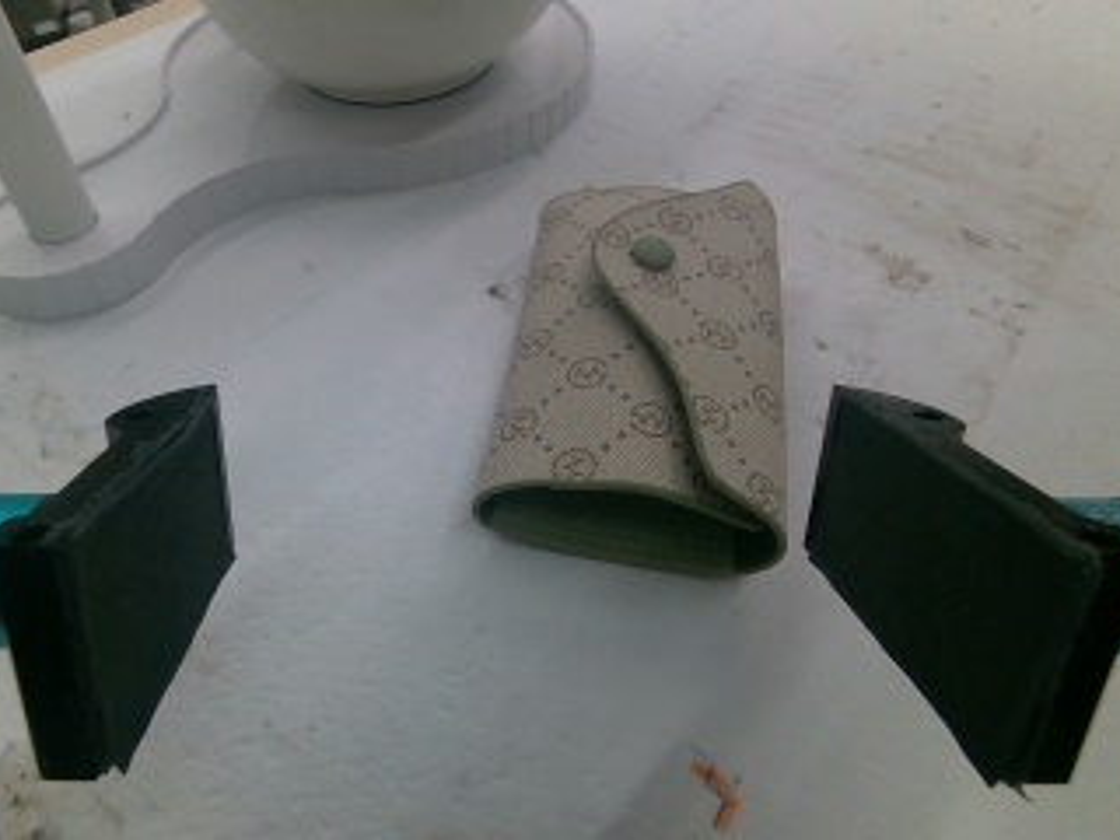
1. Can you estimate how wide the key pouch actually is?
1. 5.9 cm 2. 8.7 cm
1.
